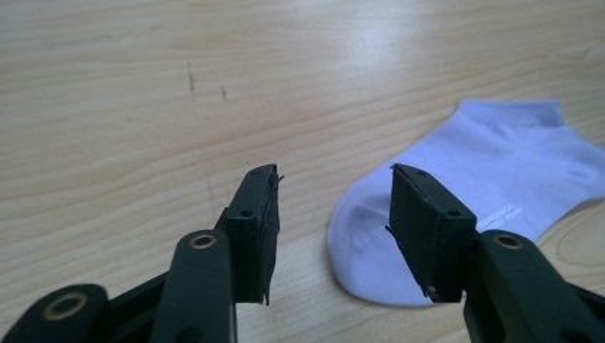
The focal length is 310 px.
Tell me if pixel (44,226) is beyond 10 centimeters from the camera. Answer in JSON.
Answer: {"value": true}
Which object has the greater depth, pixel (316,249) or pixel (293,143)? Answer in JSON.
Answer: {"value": "pixel (293,143)"}
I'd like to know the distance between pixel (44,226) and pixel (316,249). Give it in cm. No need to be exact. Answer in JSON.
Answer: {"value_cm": 14}
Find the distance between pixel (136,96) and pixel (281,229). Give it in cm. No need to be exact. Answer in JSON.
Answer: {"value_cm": 14}
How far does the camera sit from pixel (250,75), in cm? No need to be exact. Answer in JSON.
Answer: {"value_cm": 23}
